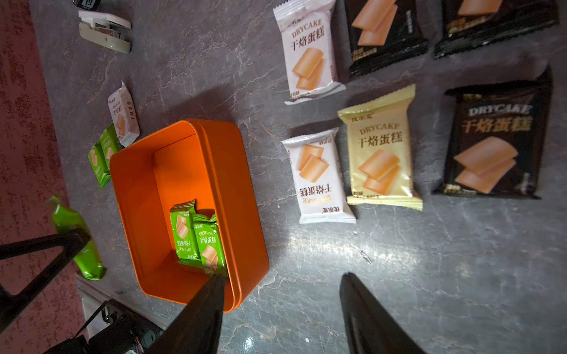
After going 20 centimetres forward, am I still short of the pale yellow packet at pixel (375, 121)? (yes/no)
no
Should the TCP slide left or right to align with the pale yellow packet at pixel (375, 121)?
Confirmed: right.
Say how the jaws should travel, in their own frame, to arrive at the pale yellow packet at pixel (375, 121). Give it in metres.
You'd move 0.073 metres right, 0.053 metres up and 0.094 metres forward.
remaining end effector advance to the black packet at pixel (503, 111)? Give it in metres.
About 0.061 metres along the axis.
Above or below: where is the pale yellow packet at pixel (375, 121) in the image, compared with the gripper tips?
The pale yellow packet at pixel (375, 121) appears above the gripper tips in the image.
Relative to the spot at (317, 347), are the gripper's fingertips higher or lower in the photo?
The gripper's fingertips are higher in the photo.
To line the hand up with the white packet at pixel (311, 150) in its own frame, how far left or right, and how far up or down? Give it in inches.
The sideways and vertical offset from the gripper's axis to the white packet at pixel (311, 150) is 1.1 inches right and 1.0 inches up.
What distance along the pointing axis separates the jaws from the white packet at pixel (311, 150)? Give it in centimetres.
Approximately 11.0 centimetres.
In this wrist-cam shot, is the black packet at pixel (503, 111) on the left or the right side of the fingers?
The black packet at pixel (503, 111)? right.
